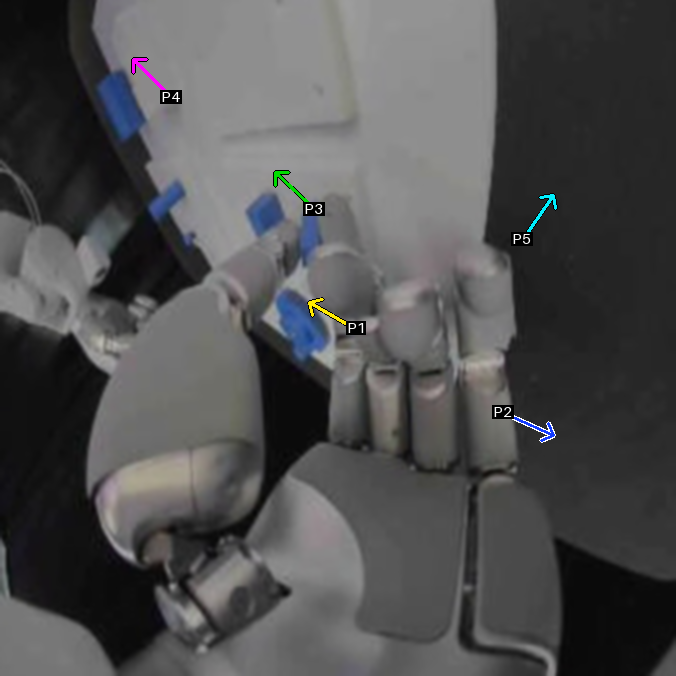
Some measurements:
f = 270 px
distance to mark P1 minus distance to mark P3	9.5 cm.
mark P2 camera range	14.3 cm.
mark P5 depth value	6.6 cm.
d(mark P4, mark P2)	40.9 cm.
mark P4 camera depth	13.1 cm.
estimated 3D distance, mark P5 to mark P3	12.8 cm.
